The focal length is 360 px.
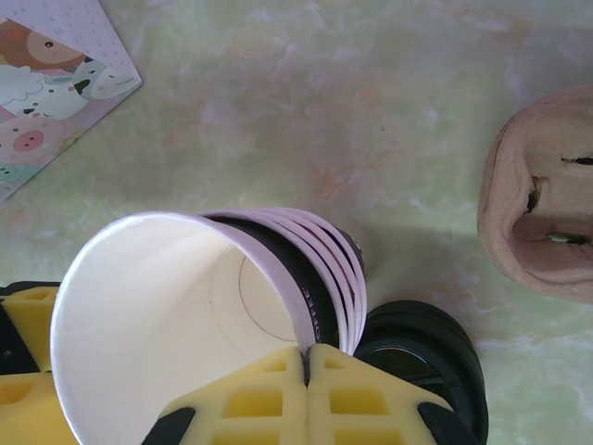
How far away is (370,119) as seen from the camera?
0.880ft

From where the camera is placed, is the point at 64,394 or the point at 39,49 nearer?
the point at 64,394

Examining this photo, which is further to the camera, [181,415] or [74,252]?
[74,252]

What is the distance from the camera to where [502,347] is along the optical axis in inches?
9.74

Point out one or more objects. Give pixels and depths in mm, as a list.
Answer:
- top cup (166, 315): 148 mm
- patterned gift bag (47, 65): 257 mm

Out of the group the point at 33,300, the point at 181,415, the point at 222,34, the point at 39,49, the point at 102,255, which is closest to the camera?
the point at 181,415

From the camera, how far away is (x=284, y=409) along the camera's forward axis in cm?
6.3

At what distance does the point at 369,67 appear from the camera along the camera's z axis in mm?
267

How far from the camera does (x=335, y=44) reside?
0.273 meters

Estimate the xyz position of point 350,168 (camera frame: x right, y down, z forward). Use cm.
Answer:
(3.9, -4.1, 27.3)

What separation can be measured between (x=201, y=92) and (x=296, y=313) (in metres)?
0.269

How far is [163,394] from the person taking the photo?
0.138 metres

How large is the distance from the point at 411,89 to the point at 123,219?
22.5cm

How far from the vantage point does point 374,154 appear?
0.879 feet

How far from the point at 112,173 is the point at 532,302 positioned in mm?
361

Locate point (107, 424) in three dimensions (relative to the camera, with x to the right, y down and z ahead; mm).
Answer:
(-64, 67, 119)

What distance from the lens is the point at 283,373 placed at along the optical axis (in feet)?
0.247

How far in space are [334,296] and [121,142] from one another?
290mm
